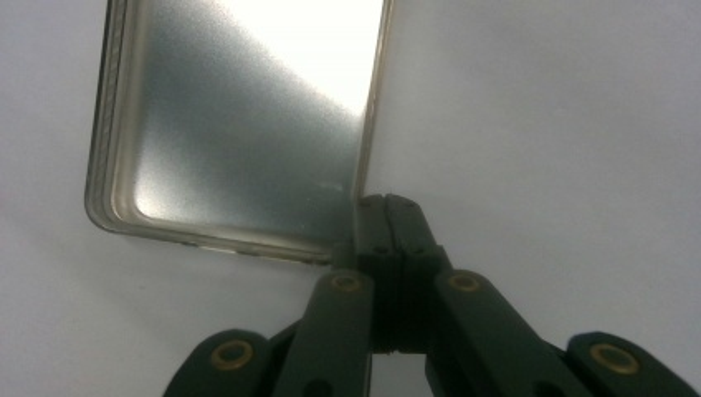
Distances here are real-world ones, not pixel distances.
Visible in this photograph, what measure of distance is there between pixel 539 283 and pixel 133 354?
134 mm

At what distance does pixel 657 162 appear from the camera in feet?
0.351

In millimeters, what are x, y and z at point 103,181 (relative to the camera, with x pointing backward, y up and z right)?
(-114, 5, -79)

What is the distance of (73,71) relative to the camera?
112 millimetres

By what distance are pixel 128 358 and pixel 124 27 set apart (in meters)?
0.107

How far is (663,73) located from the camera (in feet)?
0.349

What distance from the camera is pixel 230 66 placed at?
0.372 feet

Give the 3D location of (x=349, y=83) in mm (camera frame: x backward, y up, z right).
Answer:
(-114, 36, 0)

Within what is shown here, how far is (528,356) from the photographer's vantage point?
52 mm

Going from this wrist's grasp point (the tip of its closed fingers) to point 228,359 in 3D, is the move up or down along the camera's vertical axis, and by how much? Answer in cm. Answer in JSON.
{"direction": "down", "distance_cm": 1.7}

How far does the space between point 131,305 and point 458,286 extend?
0.106 metres

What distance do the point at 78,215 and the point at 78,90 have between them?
40 millimetres

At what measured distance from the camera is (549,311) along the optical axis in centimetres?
11.1

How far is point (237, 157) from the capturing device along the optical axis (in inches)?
4.56

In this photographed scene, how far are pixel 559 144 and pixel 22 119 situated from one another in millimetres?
168

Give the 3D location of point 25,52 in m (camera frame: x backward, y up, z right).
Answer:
(-0.112, 0.046, -0.102)

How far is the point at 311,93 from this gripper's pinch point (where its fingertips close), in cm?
4.5

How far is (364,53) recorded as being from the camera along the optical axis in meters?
0.113

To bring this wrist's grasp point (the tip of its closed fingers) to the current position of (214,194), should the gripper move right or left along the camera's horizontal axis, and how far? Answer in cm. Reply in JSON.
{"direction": "left", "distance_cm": 5.3}

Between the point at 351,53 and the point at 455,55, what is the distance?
3.2cm

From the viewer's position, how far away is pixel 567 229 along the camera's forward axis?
0.109 meters

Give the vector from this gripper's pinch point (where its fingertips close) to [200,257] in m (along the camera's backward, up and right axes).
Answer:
(-0.005, -0.013, -0.058)
